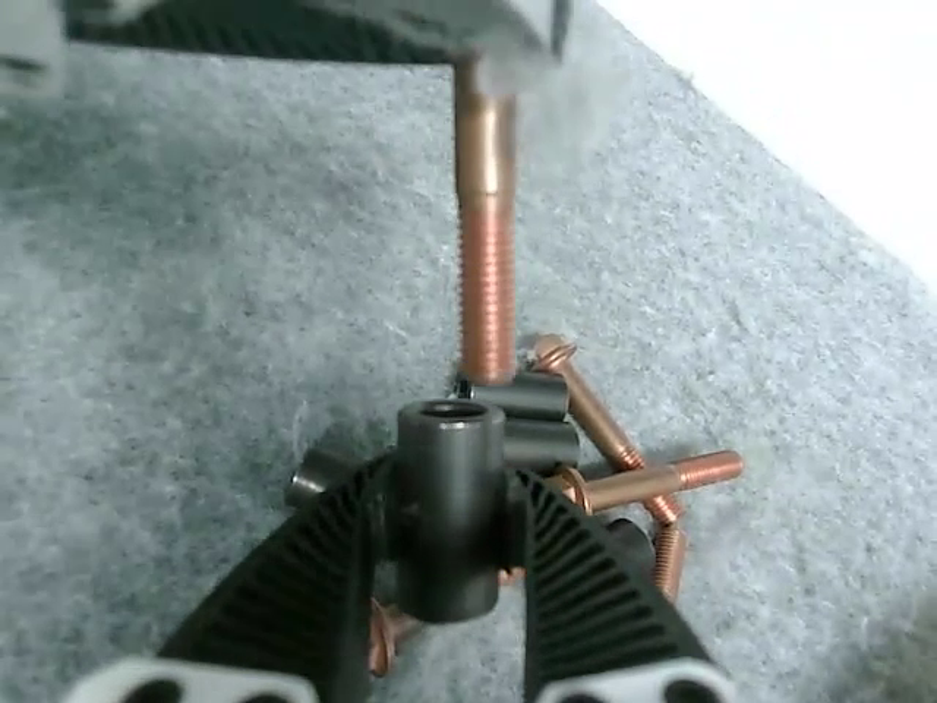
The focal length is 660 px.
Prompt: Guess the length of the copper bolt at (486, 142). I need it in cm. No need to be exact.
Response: It measures roughly 5 centimeters.

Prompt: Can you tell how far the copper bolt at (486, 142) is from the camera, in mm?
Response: Looks like 109 millimeters.

